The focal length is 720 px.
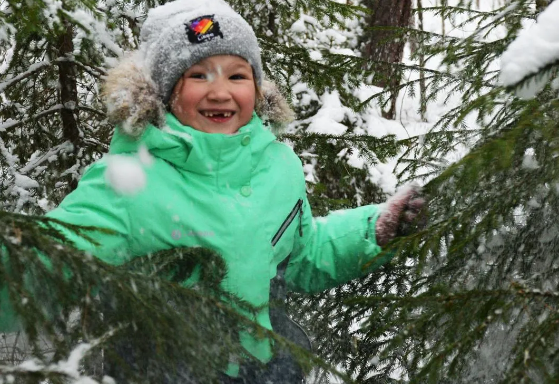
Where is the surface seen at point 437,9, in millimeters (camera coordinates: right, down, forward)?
(699, -807, 3161)

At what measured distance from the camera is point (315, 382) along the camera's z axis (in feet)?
10.2

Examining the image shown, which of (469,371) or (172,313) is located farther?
(469,371)

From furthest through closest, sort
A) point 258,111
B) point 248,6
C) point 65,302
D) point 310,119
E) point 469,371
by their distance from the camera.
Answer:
1. point 310,119
2. point 248,6
3. point 258,111
4. point 469,371
5. point 65,302

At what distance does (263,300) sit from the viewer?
251cm

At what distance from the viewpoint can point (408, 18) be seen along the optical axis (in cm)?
724

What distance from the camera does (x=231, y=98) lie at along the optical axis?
2645mm

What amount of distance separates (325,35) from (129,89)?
388 cm

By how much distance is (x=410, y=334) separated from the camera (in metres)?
1.98

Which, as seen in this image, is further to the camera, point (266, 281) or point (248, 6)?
point (248, 6)

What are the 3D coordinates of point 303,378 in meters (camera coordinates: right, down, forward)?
(0.09, 0.69, 2.70)

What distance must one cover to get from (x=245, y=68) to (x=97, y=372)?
1227mm

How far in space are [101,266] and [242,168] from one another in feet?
3.36

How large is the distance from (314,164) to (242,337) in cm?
279

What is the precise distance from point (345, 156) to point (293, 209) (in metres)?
2.34

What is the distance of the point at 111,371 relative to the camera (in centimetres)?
218

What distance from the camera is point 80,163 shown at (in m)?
3.80

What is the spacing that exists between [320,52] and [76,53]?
1802 mm

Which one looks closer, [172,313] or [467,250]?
[172,313]

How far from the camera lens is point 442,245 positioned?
261 cm

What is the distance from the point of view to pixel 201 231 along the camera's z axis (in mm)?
2408

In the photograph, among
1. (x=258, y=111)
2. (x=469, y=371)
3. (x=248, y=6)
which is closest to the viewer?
(x=469, y=371)

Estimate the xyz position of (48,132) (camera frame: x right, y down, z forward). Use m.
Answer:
(-1.37, -0.35, 4.18)
